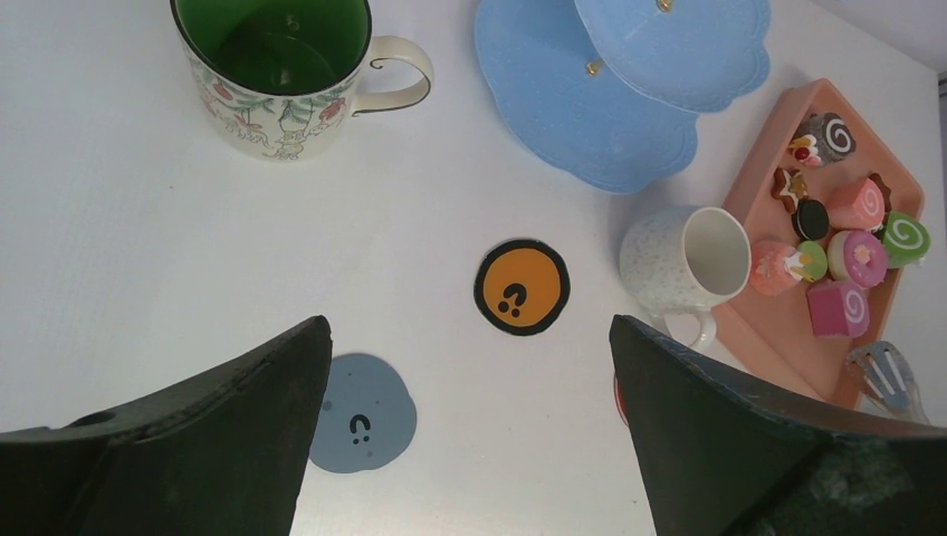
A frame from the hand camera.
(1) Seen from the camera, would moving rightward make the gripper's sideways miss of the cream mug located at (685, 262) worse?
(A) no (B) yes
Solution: (A)
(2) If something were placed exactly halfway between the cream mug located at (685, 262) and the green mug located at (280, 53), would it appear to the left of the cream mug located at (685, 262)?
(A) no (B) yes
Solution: (B)
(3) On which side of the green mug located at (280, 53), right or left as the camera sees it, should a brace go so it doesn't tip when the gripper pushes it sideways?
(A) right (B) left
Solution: (B)
